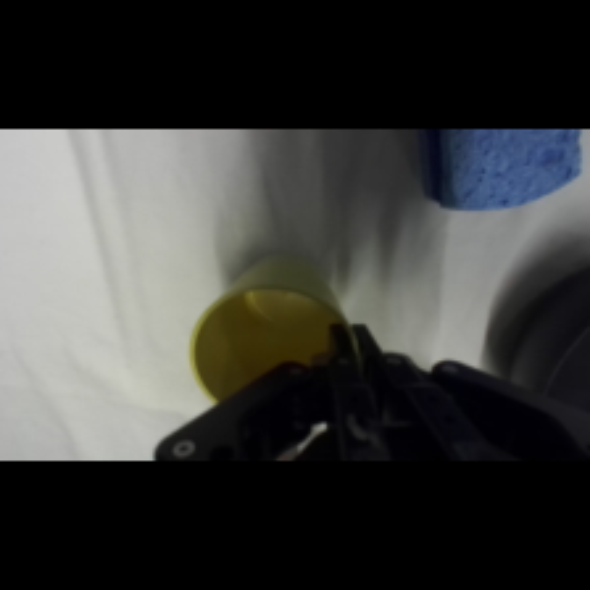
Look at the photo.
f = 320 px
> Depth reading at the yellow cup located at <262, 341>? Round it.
About 20 centimetres.
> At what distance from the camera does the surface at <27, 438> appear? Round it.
About 27 centimetres.
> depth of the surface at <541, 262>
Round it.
About 21 centimetres.
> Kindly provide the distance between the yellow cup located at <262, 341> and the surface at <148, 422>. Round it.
About 14 centimetres.
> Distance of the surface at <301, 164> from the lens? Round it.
About 19 centimetres.
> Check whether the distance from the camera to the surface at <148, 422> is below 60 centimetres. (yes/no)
Yes.
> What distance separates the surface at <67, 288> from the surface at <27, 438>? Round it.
About 15 centimetres.
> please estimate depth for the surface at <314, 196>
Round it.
About 19 centimetres.
